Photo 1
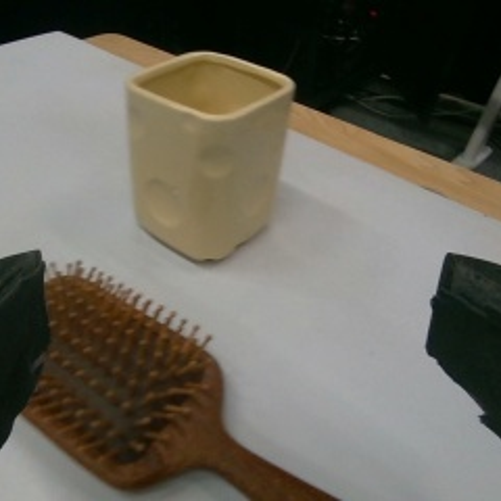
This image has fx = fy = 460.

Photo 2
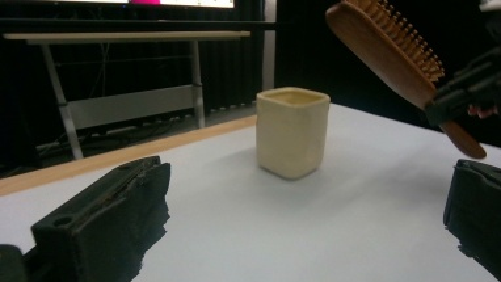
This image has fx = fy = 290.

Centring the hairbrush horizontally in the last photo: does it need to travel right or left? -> left
